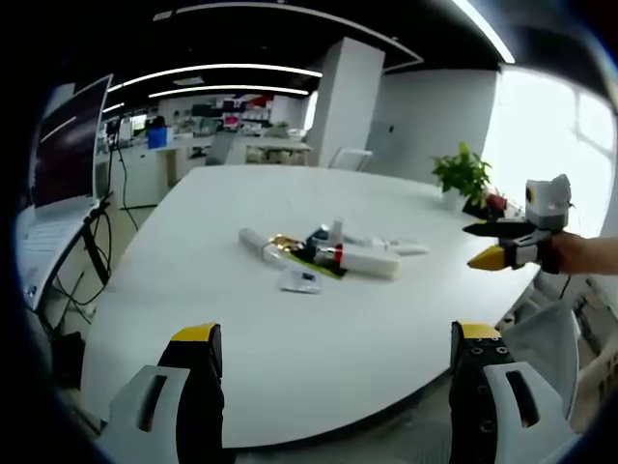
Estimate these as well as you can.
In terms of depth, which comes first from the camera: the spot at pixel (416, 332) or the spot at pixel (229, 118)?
The spot at pixel (416, 332)
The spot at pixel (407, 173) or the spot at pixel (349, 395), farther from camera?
The spot at pixel (407, 173)
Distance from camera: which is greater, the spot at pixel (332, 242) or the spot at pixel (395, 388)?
The spot at pixel (332, 242)
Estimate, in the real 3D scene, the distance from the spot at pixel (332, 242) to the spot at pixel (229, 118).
4.960 meters
